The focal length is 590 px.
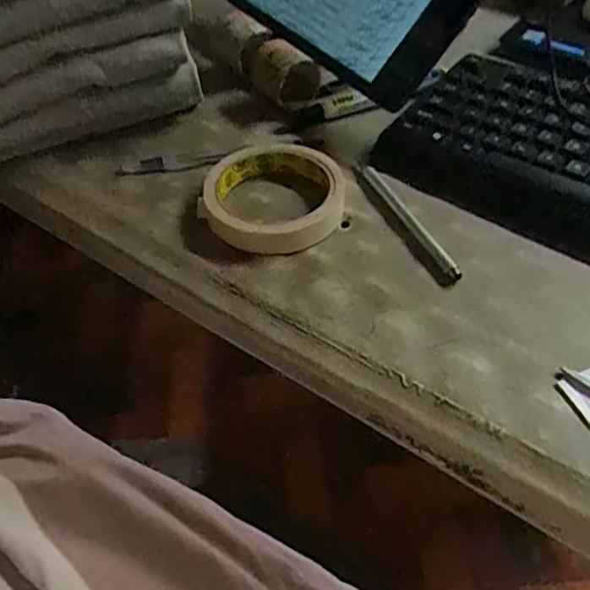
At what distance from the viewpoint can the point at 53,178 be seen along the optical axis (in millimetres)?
437

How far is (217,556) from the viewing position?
47.5 centimetres

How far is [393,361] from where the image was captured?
31.9 centimetres

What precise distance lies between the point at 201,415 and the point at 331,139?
84.5 centimetres

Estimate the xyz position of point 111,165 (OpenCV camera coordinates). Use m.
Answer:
(-0.136, -0.096, 0.439)

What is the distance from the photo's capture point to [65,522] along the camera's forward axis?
44.7 centimetres

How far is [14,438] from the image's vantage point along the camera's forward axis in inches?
19.87

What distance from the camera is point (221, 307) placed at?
372 millimetres

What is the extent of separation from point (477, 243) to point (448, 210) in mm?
32

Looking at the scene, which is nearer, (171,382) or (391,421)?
(391,421)

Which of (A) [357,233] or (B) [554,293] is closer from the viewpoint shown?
(B) [554,293]

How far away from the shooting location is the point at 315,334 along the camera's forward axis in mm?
335

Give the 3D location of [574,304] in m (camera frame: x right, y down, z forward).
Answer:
(0.160, 0.006, 0.338)

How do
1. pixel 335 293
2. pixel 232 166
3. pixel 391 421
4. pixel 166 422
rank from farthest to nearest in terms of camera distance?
1. pixel 166 422
2. pixel 232 166
3. pixel 335 293
4. pixel 391 421

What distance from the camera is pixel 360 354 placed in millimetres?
330

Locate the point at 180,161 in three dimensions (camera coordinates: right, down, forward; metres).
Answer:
(-0.086, -0.100, 0.445)

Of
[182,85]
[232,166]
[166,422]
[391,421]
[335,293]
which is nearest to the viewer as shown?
[391,421]

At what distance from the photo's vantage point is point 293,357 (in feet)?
1.104

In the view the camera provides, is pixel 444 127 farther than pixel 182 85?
No

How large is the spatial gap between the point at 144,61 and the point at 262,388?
83.1 centimetres

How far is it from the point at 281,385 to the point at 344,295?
2.742 ft

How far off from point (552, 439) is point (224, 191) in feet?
0.853

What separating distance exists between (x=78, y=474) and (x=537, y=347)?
365 mm
